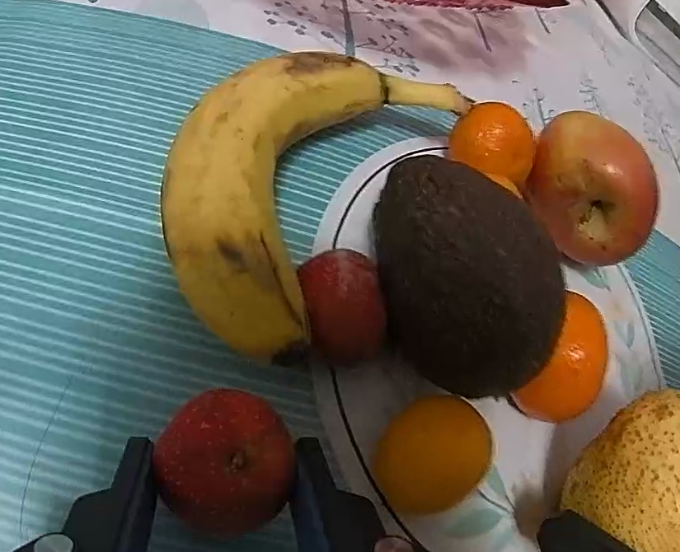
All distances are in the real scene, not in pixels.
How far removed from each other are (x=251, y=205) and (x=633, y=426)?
13.1 cm

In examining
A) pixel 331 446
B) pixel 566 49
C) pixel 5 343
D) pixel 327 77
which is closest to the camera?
pixel 5 343

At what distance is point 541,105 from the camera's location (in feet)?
0.974

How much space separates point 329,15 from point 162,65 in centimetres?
10.7

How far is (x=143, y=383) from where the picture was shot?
131 mm

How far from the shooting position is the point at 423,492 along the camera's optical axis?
12.6 cm

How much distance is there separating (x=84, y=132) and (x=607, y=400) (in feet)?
0.801

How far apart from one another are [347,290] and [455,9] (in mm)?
280

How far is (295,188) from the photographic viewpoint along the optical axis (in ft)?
0.603

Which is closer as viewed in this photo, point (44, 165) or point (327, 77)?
point (44, 165)

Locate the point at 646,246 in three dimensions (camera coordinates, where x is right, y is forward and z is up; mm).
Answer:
(198, 280, 23)

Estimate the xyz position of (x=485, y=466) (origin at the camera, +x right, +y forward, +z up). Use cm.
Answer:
(4.3, 13.3, -5.2)

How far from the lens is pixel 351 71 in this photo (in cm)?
18.1

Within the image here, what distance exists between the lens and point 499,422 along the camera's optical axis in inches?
6.89

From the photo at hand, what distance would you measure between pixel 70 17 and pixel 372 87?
0.137m

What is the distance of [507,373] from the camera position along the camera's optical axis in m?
0.135

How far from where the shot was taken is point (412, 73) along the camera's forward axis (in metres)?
0.251

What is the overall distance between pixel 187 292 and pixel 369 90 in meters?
0.109

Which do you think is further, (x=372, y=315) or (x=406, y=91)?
(x=406, y=91)

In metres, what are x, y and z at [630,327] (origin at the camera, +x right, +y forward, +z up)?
(0.157, 0.237, -0.022)

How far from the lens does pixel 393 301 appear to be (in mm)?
138

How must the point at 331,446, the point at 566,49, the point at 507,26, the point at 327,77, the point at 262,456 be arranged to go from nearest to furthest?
the point at 262,456 < the point at 331,446 < the point at 327,77 < the point at 507,26 < the point at 566,49

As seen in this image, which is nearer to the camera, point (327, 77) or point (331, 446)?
point (331, 446)
